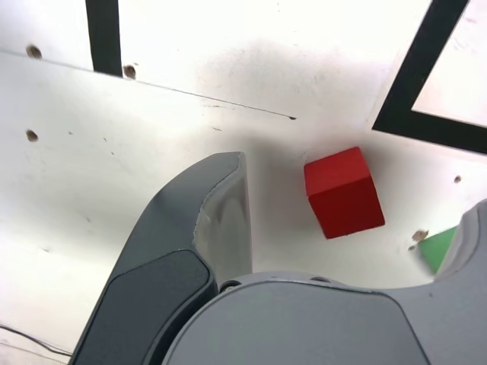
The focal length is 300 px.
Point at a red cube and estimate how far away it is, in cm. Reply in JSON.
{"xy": [340, 189], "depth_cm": 17.9}
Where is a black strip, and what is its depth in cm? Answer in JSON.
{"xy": [102, 49], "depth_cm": 18.9}
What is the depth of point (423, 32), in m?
0.163
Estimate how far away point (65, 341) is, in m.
0.409
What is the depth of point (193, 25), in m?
0.175
